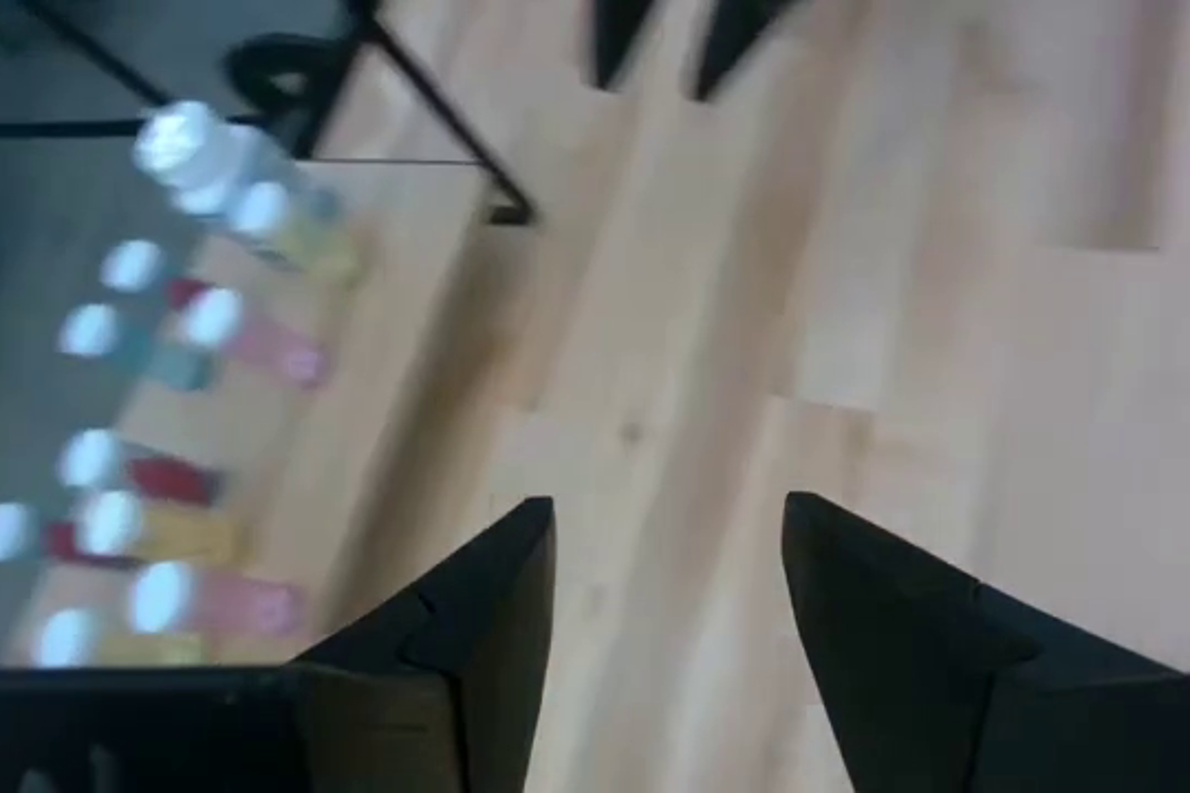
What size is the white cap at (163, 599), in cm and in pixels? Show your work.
Actual size ≈ 2.5 cm
Edges: (163, 562), (163, 631)
Apparent size = 631 − 562 = 69 px
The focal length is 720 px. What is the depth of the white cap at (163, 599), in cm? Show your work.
Distance = focal length × actual size / apparent size = 720 × 2.5 / 69 = 26.1 cm
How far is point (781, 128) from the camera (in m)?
0.355
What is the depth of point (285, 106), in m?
0.514
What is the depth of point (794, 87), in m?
0.361
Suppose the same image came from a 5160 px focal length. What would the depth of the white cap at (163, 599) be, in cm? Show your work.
Distance = focal length × actual size / apparent size = 5160 × 2.5 / 69 = 187.0 cm
